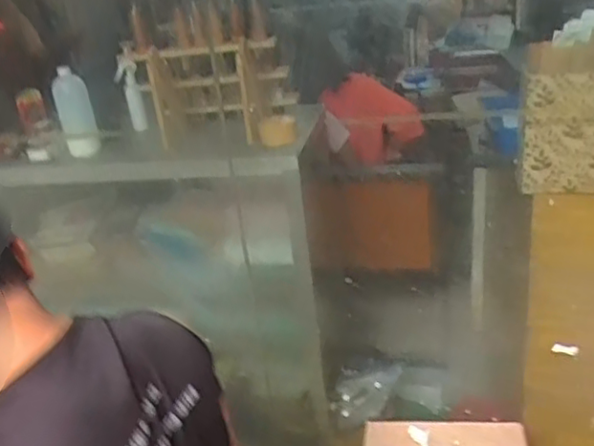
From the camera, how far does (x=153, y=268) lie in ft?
5.257

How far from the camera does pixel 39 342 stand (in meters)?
0.674

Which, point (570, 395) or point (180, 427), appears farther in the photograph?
point (570, 395)

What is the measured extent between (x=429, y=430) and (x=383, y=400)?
1.079 ft

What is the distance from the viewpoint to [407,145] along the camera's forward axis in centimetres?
196.4

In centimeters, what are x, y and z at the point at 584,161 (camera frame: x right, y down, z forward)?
(51.8, -11.1, 114.8)

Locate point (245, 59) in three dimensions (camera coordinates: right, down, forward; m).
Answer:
(-0.105, -0.332, 1.307)

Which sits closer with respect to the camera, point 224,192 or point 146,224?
point 224,192

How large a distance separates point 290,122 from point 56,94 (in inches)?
19.78

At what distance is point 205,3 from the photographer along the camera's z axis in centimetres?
133.2

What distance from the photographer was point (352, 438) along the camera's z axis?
1.733 m

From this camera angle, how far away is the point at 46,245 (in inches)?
64.02

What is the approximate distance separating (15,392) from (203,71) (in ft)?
2.858

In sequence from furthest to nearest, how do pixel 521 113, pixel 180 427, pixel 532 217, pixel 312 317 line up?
1. pixel 312 317
2. pixel 532 217
3. pixel 521 113
4. pixel 180 427

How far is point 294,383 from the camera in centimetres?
168.9

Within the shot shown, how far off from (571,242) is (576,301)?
133mm

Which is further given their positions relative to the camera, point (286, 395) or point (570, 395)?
point (286, 395)

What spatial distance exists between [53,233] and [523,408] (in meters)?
1.207

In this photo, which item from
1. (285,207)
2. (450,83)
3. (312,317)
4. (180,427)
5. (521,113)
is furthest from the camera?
(450,83)

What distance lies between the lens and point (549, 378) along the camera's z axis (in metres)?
1.419

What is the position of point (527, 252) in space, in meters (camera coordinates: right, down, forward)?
(0.463, 0.059, 1.284)

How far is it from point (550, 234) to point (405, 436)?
1.699ft

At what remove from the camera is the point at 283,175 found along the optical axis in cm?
134.5
